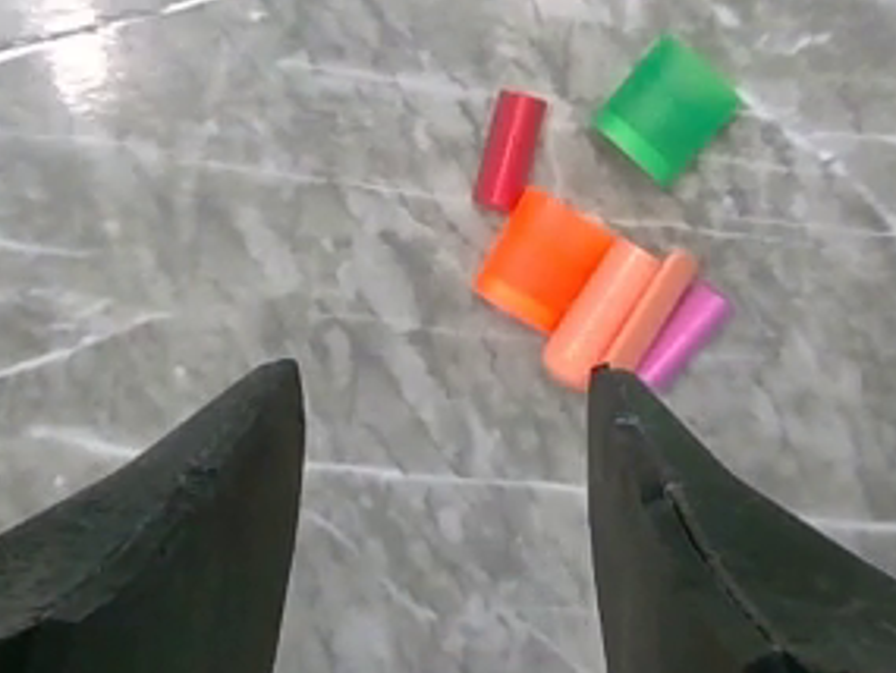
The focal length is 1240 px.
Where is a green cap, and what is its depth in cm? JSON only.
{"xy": [671, 105], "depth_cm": 31.4}
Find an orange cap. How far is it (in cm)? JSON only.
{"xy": [554, 246], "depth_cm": 31.7}
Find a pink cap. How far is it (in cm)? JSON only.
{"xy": [693, 325], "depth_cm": 32.0}
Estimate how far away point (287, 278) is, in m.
0.329
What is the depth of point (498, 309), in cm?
33.0
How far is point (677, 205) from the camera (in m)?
0.329
